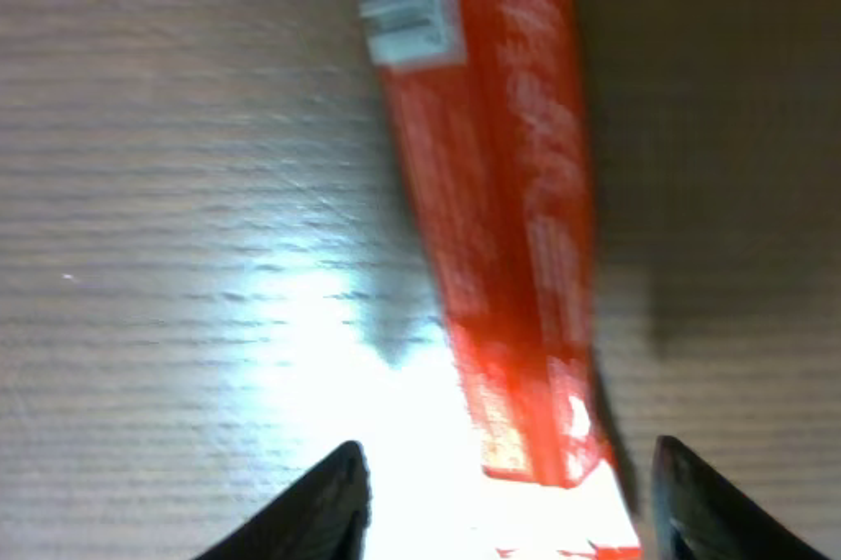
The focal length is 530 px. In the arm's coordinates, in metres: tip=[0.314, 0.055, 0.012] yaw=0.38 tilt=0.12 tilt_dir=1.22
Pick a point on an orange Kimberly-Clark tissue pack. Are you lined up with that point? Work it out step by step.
Orange Kimberly-Clark tissue pack: pixel (476, 58)
Spot straight below the gripper: (495, 438)
Offset right in the picture ≈ -0.003 m
Offset up in the picture ≈ 0.071 m
Picture right, in the arm's axes = (cos(yaw), sin(yaw)) = (cos(0.38), sin(0.38)) = (0.929, 0.371)
Picture up, in the arm's axes = (-sin(yaw), cos(yaw)) = (-0.371, 0.929)
Move = offset right * picture right + offset up * picture up = -0.003 * (0.929, 0.371) + 0.071 * (-0.371, 0.929) = (-0.029, 0.065) m
Goal = tip + move = (0.314, 0.055) + (-0.029, 0.065) = (0.285, 0.120) m
Length of the move = sqrt((-0.029)^2 + 0.065^2) = 0.071 m
Lined up (within 0.02 m)? 0.071 >= 0.02, so no
